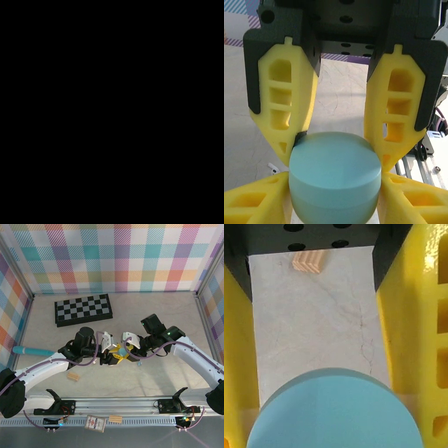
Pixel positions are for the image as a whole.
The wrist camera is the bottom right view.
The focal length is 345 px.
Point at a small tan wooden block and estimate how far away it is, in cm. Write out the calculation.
Location: (310, 261)
Opposite edges: (294, 257), (323, 262)
Apparent span = sqrt((323 - 294)**2 + (262 - 257)**2) = 29 px
Actual span ~ 3.1 cm
Depth = focal length * actual span / apparent span = 345 * 3.1 / 29 = 36.9 cm
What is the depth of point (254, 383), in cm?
9.4
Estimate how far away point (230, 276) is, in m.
0.086
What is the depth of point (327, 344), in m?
0.335
